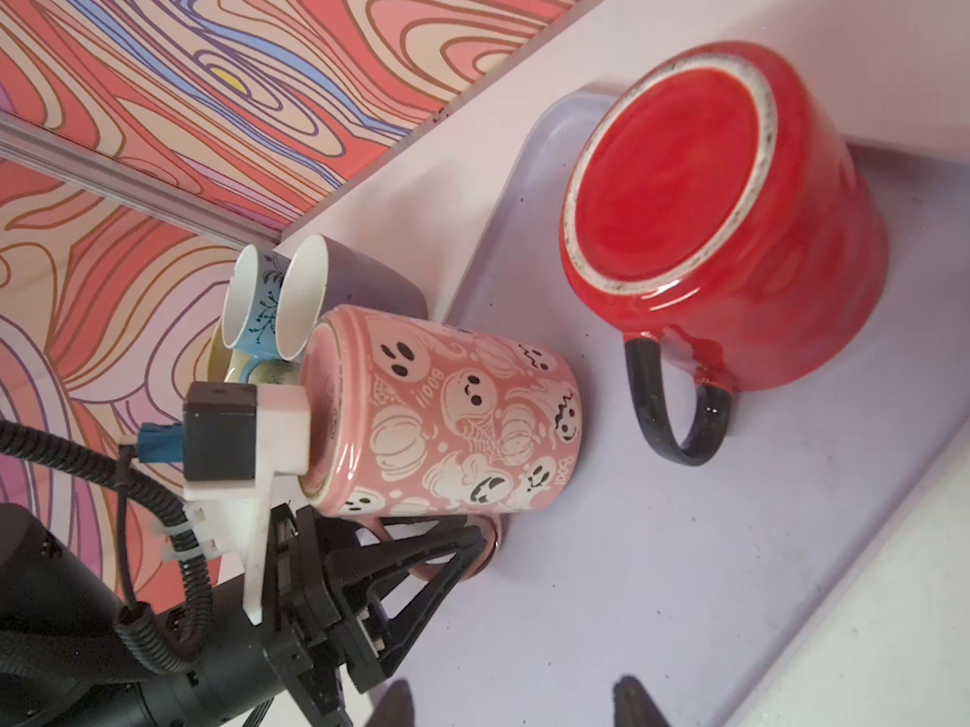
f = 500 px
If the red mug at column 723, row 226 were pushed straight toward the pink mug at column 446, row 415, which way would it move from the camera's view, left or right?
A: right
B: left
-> B
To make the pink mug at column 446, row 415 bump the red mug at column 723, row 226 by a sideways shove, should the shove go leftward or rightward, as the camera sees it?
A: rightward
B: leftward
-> A
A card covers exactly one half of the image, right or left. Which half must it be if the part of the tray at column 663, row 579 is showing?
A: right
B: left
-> B
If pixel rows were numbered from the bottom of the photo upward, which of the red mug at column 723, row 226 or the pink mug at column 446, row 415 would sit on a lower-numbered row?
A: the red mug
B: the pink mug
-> B
